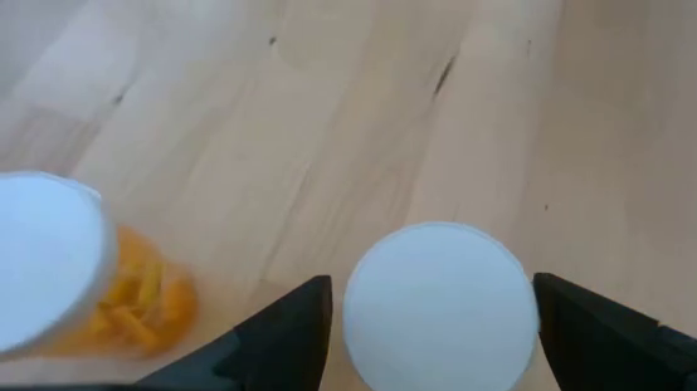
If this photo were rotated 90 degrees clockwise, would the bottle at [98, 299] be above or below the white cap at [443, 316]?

above

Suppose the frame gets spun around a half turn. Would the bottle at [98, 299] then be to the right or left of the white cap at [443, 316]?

right

